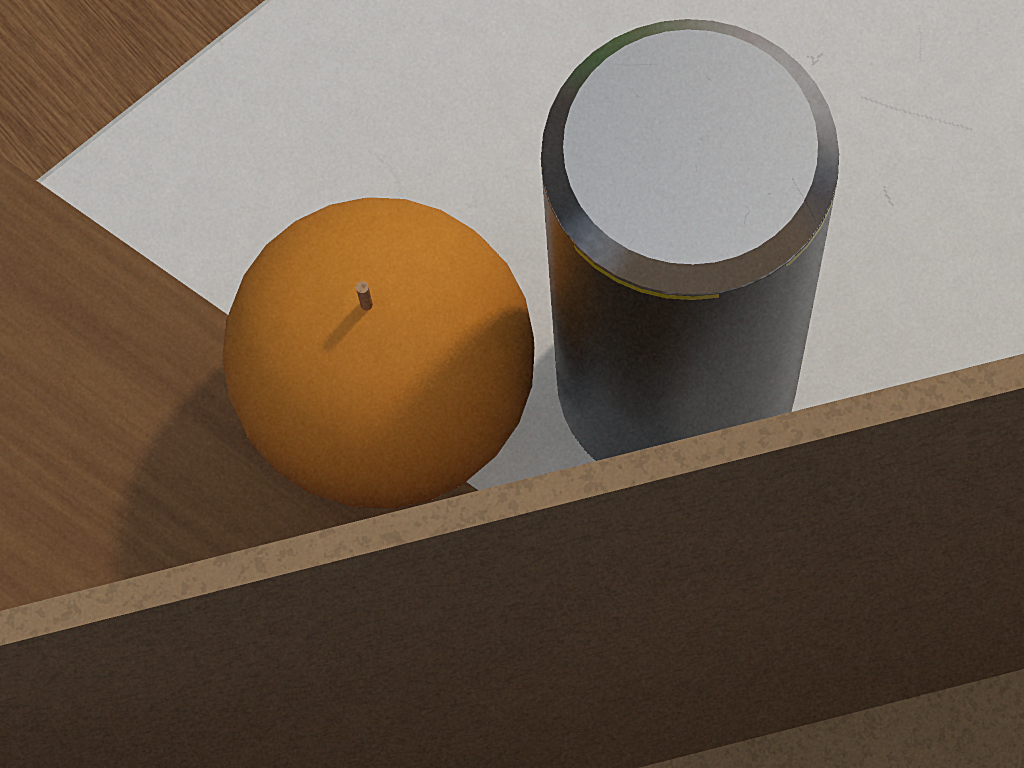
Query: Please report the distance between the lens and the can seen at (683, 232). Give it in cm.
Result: 47.8
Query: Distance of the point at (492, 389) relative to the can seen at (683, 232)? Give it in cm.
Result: 9.4
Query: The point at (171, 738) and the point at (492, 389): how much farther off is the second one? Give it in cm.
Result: 11.4
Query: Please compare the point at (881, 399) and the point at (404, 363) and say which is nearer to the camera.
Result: point at (881, 399)
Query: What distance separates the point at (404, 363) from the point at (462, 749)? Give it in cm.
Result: 8.2
